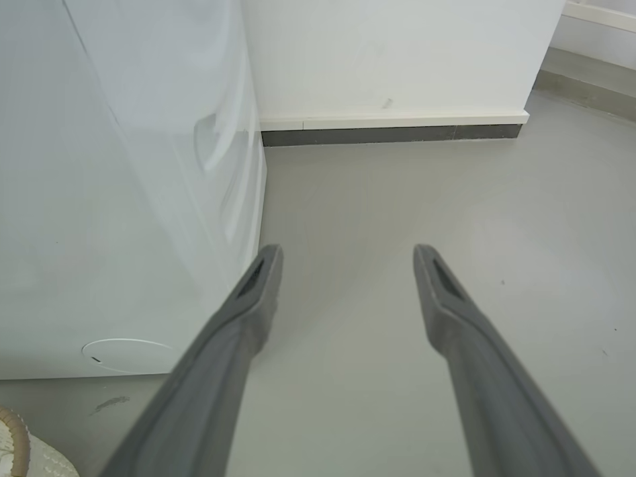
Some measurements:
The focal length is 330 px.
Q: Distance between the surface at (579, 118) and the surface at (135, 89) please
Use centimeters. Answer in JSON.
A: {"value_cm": 122.3}
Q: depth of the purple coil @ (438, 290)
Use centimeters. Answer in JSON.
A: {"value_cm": null}
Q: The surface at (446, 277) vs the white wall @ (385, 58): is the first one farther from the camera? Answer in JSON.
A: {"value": false}
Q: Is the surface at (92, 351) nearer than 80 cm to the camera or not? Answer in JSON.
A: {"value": true}
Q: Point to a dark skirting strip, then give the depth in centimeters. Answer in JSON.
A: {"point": [385, 134], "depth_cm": 86.3}
